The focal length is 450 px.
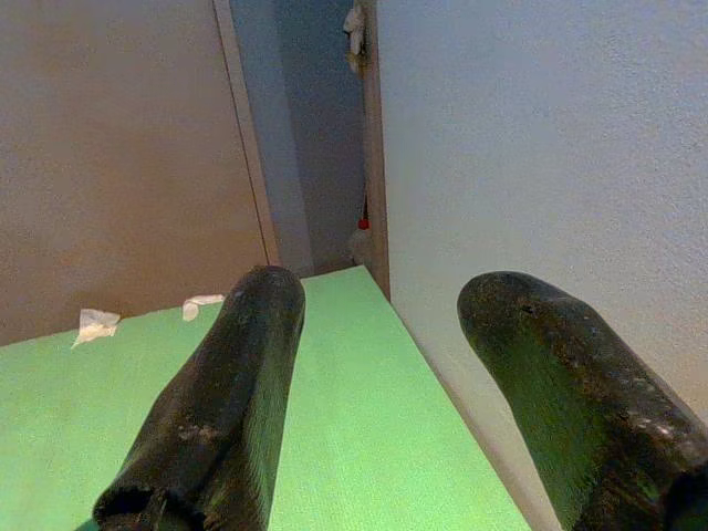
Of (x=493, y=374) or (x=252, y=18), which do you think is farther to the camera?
(x=252, y=18)

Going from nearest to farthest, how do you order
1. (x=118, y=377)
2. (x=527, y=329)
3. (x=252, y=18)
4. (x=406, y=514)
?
(x=527, y=329) < (x=406, y=514) < (x=118, y=377) < (x=252, y=18)

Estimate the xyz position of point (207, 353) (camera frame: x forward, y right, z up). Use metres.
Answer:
(0.067, -0.022, -0.014)

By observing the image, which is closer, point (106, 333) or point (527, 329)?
point (527, 329)

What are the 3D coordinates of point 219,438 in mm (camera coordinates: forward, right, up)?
(57, -18, -23)

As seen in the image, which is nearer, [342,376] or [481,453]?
[481,453]

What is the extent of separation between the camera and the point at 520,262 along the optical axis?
0.866 ft

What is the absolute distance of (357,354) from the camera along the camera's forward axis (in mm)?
464

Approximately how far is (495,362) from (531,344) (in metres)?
0.017

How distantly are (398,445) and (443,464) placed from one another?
3.8cm

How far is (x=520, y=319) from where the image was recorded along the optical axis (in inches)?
3.11

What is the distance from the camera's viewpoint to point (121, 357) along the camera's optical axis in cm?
48.4

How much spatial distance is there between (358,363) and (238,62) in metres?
0.837

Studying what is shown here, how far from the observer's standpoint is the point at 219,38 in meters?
0.978

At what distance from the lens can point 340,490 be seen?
0.329 meters

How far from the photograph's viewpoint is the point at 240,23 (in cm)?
96.8

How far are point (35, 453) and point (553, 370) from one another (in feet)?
1.496

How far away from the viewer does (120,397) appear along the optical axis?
0.429 metres

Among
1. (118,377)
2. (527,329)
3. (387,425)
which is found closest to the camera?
(527,329)

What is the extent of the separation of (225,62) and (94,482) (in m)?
0.917

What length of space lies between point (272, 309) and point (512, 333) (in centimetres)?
4.5

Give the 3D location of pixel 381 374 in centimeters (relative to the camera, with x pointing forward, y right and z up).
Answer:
(43.6, 2.6, -11.1)

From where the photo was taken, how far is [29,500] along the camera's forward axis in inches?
13.31
